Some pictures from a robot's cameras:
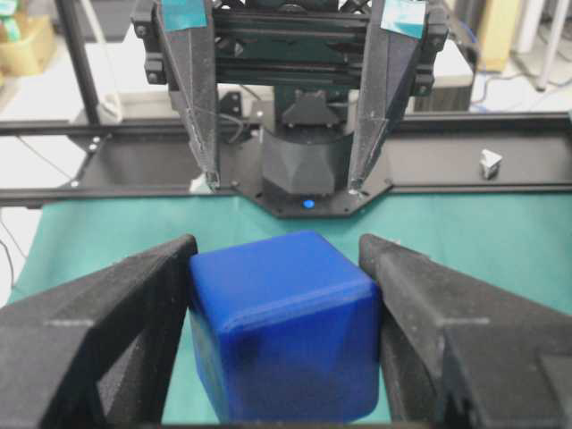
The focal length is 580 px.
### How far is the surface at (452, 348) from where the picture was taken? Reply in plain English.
In this image, the depth of the surface at (452, 348) is roughly 3.3 inches.

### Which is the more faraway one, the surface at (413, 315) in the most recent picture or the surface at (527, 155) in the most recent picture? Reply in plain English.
As for the surface at (413, 315) in the most recent picture and the surface at (527, 155) in the most recent picture, the farther away is the surface at (527, 155) in the most recent picture.

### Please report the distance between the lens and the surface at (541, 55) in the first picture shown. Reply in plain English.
The distance from the camera to the surface at (541, 55) in the first picture shown is 77.3 inches.

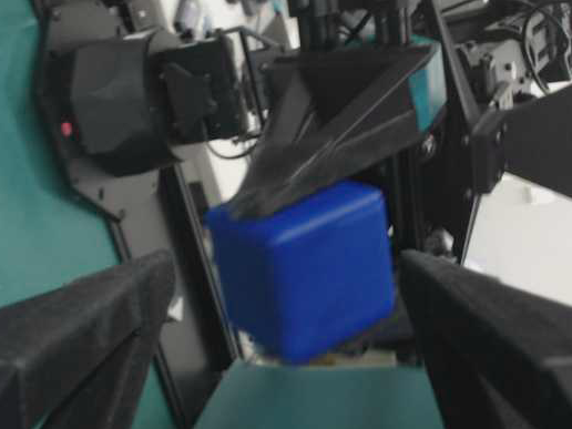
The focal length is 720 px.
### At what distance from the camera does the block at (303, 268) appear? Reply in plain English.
The camera sees the block at (303, 268) at a depth of 7.7 inches.

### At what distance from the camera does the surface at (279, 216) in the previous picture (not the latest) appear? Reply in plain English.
Measured from the camera, the surface at (279, 216) in the previous picture (not the latest) is 26.2 inches away.

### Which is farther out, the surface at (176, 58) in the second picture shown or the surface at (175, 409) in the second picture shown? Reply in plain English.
Of the surface at (176, 58) in the second picture shown and the surface at (175, 409) in the second picture shown, the more distant from the viewpoint is the surface at (175, 409) in the second picture shown.

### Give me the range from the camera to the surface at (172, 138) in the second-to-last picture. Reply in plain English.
The camera sees the surface at (172, 138) in the second-to-last picture at a depth of 31.7 inches.

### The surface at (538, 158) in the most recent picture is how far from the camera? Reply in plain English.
From where the picture was taken, the surface at (538, 158) in the most recent picture is about 11.8 inches away.

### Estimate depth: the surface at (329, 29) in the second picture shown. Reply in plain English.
From the lens, the surface at (329, 29) in the second picture shown is about 10.4 inches away.

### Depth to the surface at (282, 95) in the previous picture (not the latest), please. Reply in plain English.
By my estimate, the surface at (282, 95) in the previous picture (not the latest) is 25.2 inches from the camera.

